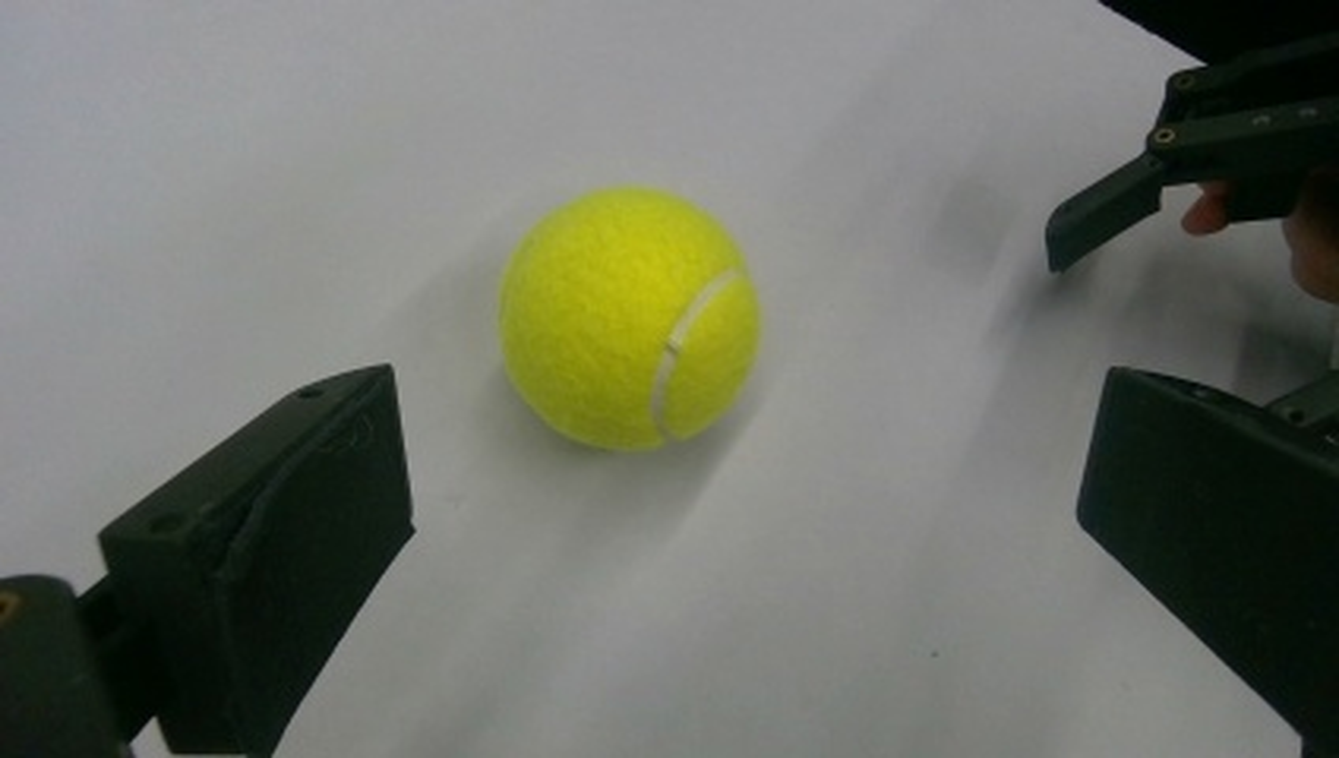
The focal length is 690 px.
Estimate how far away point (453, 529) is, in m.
0.179
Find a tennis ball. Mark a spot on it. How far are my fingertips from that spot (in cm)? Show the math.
Where the fingertips would meet: at (731, 391), depth ≈ 11.2 cm
Tennis ball: at (630, 323), depth ≈ 14.6 cm
Ahead = object depth - fingertip depth = 14.6 - 11.2 = 3.4 cm
Right of the fingertips ≈ -1.8 cm
Down from the fingertips ≈ -1.4 cm
Distance = √(ahead² + right² + down²) = √(3.4² + (-1.8)² + (-1.4)²) = 4.1 cm
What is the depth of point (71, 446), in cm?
16.7
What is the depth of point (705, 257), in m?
0.153
